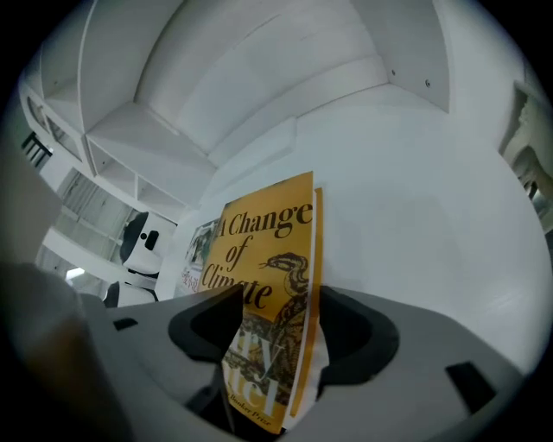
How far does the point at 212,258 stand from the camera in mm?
169

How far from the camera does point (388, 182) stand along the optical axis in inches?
4.23

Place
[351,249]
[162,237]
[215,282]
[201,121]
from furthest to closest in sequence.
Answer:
[162,237], [201,121], [215,282], [351,249]

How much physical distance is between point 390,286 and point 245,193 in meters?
0.263

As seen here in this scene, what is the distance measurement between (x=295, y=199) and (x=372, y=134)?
16.0 centimetres

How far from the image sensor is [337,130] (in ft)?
0.624

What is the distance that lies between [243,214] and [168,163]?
0.449 m

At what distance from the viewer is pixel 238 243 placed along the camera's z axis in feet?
0.485

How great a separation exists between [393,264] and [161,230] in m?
1.386

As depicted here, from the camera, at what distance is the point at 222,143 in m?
0.439

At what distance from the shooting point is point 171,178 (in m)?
0.377

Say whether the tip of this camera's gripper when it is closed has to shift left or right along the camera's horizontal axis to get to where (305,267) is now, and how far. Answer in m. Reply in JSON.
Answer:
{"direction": "right", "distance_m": 0.028}

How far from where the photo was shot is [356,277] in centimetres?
9.2

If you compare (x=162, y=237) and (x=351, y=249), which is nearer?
(x=351, y=249)

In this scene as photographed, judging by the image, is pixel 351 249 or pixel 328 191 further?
pixel 328 191

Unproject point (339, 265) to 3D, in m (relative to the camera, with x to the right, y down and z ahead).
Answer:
(0.054, 0.038, 0.104)

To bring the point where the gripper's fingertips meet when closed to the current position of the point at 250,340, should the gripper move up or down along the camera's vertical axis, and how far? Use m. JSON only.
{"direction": "down", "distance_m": 0.043}

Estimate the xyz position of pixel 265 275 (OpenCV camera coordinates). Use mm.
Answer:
(-10, 46, 105)

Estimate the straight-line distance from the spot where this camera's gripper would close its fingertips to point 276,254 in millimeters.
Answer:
26

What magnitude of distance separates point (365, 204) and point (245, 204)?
0.482 feet

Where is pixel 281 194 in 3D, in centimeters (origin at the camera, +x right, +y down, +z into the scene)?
(0.4, -3.1, 14.7)

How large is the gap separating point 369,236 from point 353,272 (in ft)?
0.113

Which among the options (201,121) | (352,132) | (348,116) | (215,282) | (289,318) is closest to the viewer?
(289,318)

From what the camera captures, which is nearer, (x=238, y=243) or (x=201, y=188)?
(x=238, y=243)

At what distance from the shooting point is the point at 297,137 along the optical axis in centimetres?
25.4

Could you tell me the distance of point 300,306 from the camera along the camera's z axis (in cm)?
7.7

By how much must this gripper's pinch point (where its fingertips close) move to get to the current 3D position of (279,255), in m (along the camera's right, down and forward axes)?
(0.009, -0.025, 0.000)
